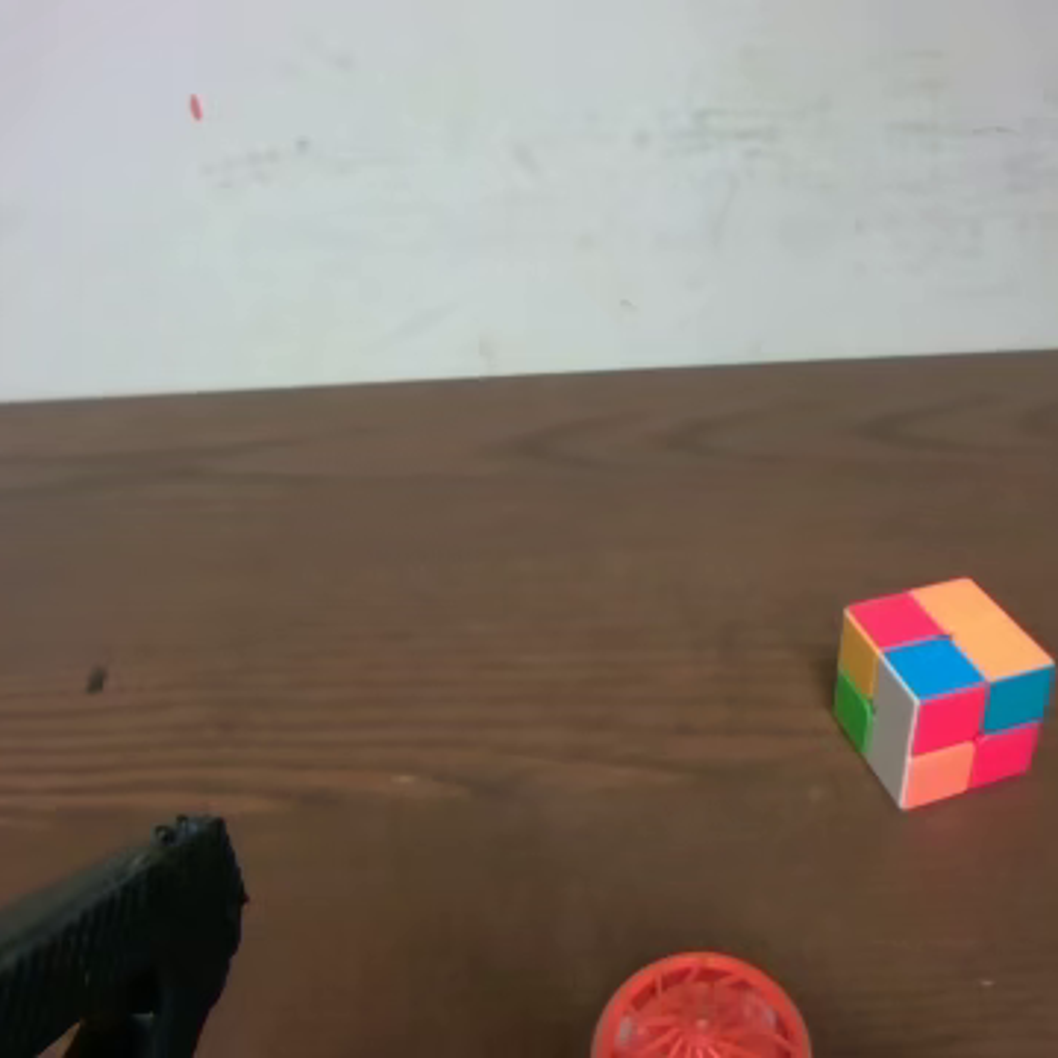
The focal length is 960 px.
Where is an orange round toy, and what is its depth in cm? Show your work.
Position in the image: (703, 1009)
Endpoints: (606, 1005), (794, 1005)
Size in the image = 794 − 606 = 188 px
Actual size ≈ 4.6 cm
Depth = focal length × actual size ÷ size in the image = 960 × 4.6 ÷ 188 = 23.5 cm
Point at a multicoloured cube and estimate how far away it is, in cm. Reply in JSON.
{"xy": [944, 674], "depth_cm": 29.1}
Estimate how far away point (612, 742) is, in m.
0.341
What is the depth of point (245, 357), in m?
0.590
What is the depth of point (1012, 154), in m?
0.559
